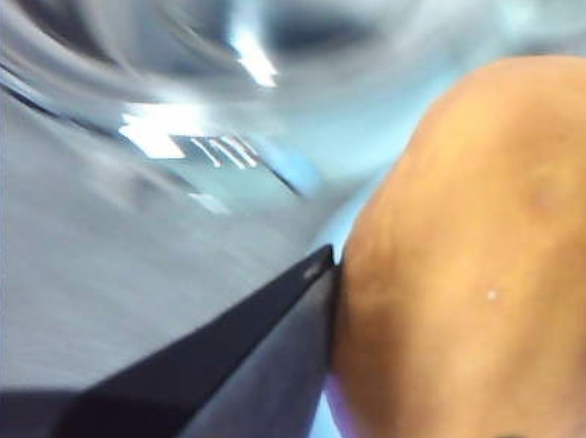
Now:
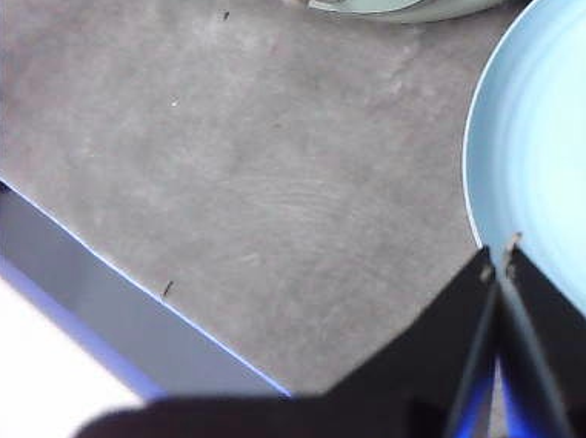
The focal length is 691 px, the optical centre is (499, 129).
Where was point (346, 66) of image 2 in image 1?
[149, 215]
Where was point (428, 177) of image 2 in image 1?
hidden
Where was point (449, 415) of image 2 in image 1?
on the gripper
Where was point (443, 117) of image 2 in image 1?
hidden
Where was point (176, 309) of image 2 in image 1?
out of view
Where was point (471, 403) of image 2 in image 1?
on the gripper
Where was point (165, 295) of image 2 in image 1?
out of view
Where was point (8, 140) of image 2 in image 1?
out of view
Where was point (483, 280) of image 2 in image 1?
on the gripper
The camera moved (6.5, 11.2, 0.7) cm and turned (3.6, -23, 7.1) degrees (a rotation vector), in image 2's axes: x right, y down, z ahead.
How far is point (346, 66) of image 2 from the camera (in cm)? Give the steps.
Same point in image 1: (149, 215)
Lens distortion: small
With the camera's turn undone = (149, 215) rotated by (-3.6, 23, -7.1) degrees = (464, 271)
Disparity in y = 271 − 66 = 205 px
Pixels from centre = 271 − 129 = 142 px
Depth = (focal length × move down − pixels from centre × move ahead) / disparity = (691 × 11.2 − 142 × 0.7) / 205 = (7739.2 − 99.4) / 205 = 7639.8 / 205 = 37.3 cm
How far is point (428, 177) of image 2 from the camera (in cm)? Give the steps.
Same point in image 1: hidden, so can't triangulate
Depth ≈ 33.8 cm
